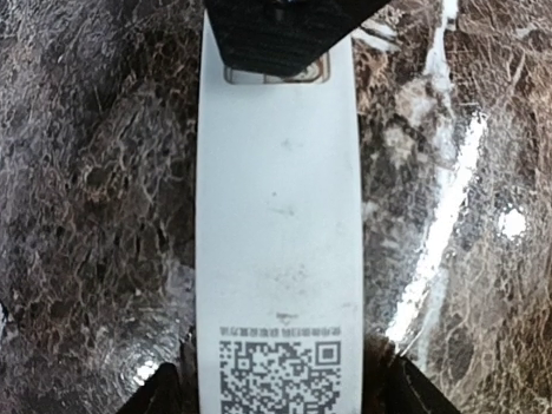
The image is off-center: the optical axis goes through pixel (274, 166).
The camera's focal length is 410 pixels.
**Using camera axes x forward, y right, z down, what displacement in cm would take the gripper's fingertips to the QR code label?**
(-1.7, -0.1, -0.9)

